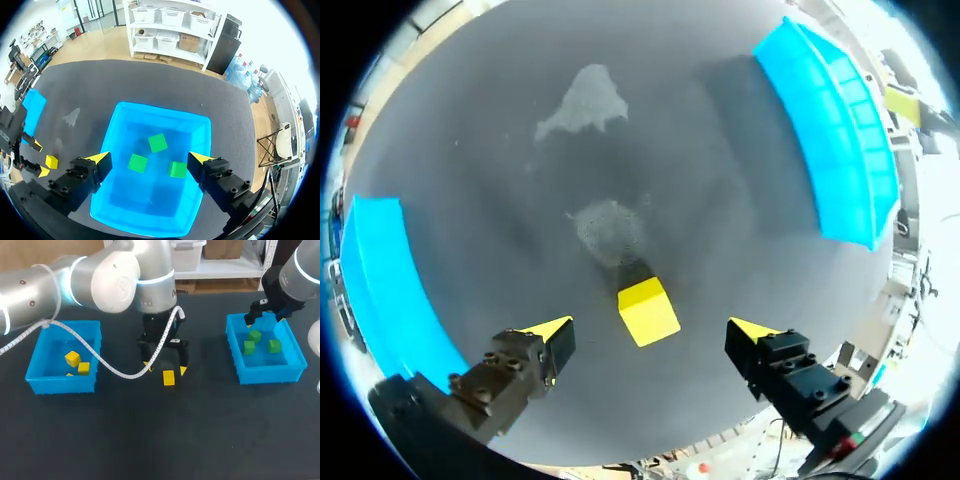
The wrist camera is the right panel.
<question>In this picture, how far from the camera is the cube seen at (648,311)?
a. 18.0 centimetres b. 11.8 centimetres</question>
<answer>b.</answer>
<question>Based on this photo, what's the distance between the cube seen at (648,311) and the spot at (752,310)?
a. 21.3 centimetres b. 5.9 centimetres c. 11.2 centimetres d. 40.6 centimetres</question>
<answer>c.</answer>
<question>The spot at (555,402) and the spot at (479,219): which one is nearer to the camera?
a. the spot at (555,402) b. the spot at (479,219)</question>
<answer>b.</answer>
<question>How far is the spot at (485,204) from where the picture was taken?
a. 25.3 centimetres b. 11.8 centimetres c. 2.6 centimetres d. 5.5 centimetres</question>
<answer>b.</answer>
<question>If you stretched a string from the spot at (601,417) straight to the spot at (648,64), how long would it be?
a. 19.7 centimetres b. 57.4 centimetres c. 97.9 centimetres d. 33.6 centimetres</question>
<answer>d.</answer>
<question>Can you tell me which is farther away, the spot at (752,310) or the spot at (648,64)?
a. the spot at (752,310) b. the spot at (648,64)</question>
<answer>a.</answer>
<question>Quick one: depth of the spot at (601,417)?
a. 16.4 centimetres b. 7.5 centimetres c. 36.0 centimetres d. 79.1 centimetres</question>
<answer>a.</answer>
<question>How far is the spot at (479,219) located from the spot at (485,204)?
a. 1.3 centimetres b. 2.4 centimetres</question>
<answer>a.</answer>
